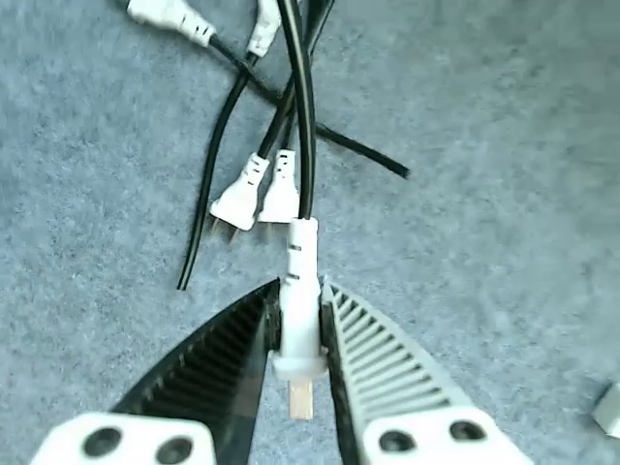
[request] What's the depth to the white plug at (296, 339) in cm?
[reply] 12.5
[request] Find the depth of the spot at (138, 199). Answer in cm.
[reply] 23.9
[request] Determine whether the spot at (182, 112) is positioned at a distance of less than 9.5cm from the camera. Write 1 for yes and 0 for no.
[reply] 0
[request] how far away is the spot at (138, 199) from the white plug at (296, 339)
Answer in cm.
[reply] 15.3
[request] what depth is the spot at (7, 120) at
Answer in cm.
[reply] 22.6
